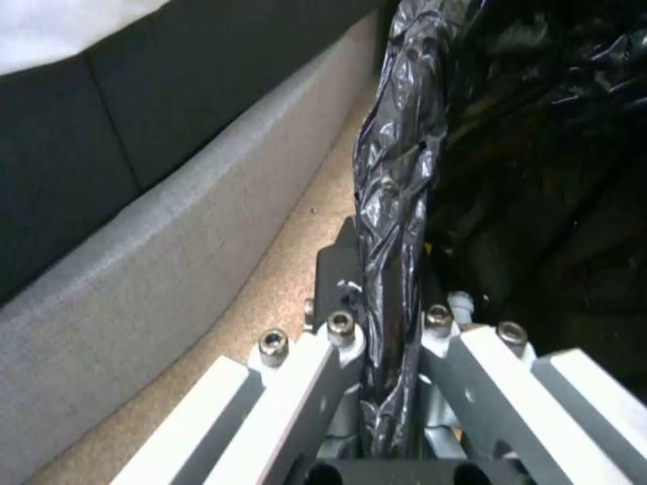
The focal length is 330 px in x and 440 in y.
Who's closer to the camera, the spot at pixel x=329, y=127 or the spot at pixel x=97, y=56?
The spot at pixel x=97, y=56

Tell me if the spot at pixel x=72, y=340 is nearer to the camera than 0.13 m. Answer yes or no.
No

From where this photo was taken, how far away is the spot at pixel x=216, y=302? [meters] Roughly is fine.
Around 0.46 m

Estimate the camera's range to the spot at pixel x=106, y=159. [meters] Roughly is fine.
Around 0.30 m

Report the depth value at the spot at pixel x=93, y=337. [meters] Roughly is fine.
Around 0.32 m

